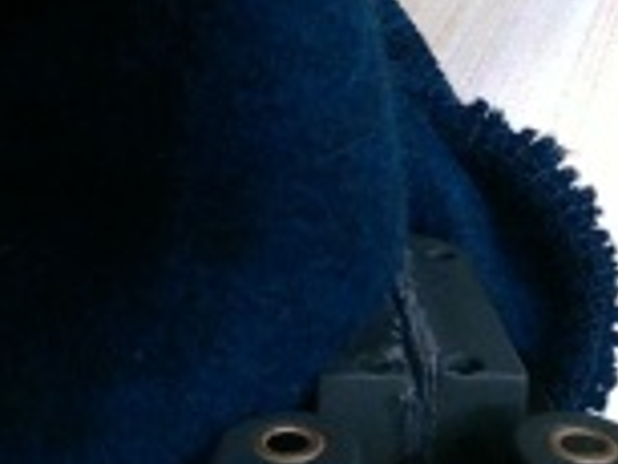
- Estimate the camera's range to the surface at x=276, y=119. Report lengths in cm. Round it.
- 8 cm from the camera.
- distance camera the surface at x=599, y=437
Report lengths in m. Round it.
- Looks like 0.07 m.
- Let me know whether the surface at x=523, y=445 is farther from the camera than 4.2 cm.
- Yes.
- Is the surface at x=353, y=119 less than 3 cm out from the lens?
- No.
